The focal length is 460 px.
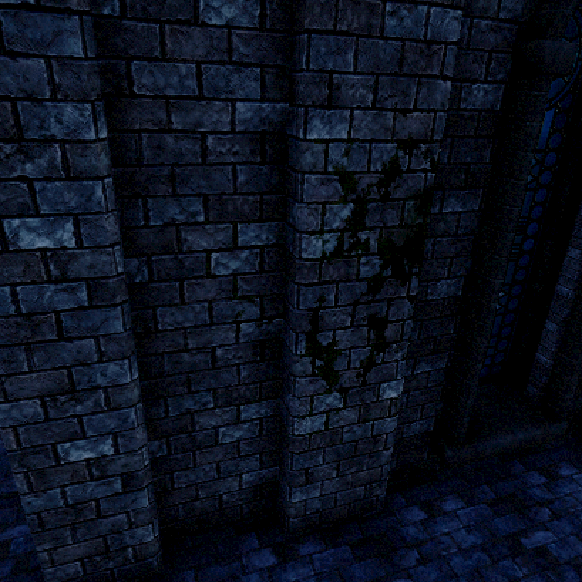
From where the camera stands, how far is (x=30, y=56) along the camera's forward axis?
2.14 meters

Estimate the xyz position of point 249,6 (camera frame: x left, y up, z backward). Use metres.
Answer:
(0.23, 1.60, -2.60)

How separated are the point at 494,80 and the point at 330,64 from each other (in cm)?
142

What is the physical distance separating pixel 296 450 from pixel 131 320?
169cm

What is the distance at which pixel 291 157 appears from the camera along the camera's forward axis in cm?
292

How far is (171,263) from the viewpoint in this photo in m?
3.03

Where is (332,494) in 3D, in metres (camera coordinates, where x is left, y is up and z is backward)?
(-0.37, -1.82, -4.02)

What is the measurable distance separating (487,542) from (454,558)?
38 cm

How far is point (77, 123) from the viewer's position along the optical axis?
230cm

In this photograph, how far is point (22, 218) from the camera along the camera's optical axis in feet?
7.85

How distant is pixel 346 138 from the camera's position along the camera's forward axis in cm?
277

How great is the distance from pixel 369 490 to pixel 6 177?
3716 mm

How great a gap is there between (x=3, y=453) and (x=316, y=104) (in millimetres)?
4861

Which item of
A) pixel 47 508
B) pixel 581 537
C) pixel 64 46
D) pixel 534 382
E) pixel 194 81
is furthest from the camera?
pixel 534 382

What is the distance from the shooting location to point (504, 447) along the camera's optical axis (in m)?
4.54

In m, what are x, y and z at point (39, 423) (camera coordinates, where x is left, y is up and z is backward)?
(1.57, -0.83, -2.87)

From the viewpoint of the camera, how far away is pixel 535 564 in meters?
3.88

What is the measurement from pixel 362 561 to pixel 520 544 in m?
1.48

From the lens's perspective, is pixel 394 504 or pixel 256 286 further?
pixel 394 504

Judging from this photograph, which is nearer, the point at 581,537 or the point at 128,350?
the point at 128,350

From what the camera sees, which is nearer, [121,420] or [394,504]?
[121,420]

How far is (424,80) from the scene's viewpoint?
2783 millimetres

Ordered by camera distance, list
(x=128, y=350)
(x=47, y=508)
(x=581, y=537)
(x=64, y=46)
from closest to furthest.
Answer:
(x=64, y=46) → (x=128, y=350) → (x=47, y=508) → (x=581, y=537)
